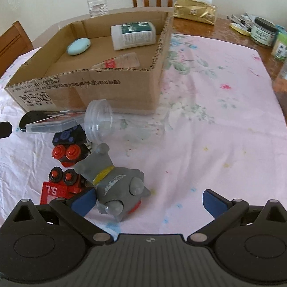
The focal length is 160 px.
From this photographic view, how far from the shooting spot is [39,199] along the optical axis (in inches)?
7.12

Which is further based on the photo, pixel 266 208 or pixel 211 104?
pixel 211 104

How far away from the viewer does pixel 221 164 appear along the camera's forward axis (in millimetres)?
181

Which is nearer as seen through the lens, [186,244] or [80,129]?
[186,244]

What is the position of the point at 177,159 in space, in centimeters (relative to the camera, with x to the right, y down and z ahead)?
(4.0, 1.8, 19.0)

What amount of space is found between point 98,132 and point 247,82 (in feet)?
0.876

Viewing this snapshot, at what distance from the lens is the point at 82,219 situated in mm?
67

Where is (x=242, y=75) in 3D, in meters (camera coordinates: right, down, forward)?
(0.186, -0.132, 0.251)

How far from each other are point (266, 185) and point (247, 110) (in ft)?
0.381

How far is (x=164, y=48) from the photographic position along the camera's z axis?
0.202 metres

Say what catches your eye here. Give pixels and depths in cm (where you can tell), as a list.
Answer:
- clear cup [99,120]
- grey toy [114,179]: 12.7 cm
- brown bag [195,11]

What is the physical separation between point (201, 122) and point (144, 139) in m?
0.078

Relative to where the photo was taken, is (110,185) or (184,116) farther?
(184,116)

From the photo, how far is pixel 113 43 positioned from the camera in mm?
269

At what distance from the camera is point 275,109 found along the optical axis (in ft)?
0.690

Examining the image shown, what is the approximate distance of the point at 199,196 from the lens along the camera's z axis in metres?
0.166

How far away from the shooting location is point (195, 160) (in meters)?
0.187

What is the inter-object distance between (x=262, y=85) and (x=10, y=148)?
48.1 centimetres
